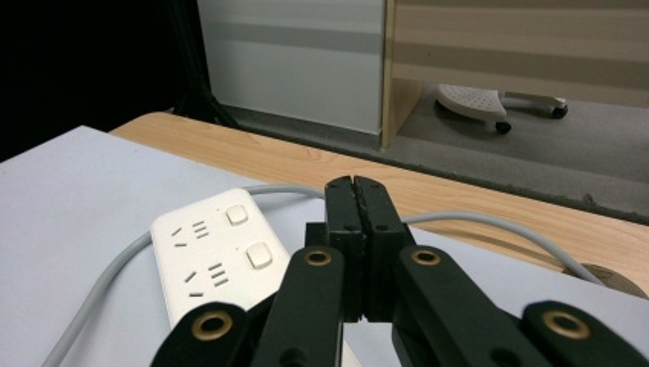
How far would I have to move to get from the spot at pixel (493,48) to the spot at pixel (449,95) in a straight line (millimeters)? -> About 535 mm
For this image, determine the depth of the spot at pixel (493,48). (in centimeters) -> About 109.6 cm
